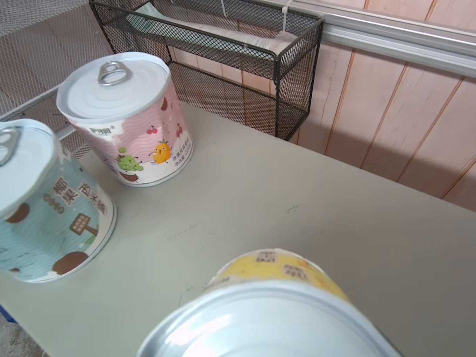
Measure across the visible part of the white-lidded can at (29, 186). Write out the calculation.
True size: about 9.3 cm
Edge pixels: (29, 119), (29, 281)
Apparent size = 281 - 119 = 162 px
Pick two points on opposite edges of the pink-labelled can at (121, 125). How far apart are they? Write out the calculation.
True size: about 6.8 cm
Edge pixels: (93, 149), (172, 84)
Apparent size = sqrt((172 - 93)^2 + (149 - 84)^2) = 102 px
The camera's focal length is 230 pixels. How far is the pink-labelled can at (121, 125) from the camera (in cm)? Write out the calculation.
Depth = focal length * true size / apparent size = 230 * 6.8 / 102 = 15.3 cm
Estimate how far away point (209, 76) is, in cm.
49.4
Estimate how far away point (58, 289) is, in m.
0.15
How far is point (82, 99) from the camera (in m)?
0.16
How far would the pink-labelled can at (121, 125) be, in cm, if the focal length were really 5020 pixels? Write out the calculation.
Depth = focal length * true size / apparent size = 5020 * 6.8 / 102 = 334.7 cm
